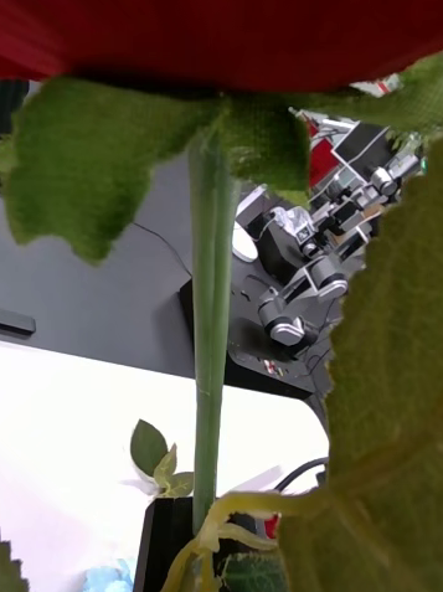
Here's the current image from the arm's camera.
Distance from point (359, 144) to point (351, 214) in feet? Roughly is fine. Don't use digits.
four feet
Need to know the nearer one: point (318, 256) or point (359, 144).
point (318, 256)
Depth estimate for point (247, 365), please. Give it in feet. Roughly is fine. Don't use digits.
seven feet
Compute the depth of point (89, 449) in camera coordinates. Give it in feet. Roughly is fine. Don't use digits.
two feet
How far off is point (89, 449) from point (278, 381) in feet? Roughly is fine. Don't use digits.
six feet
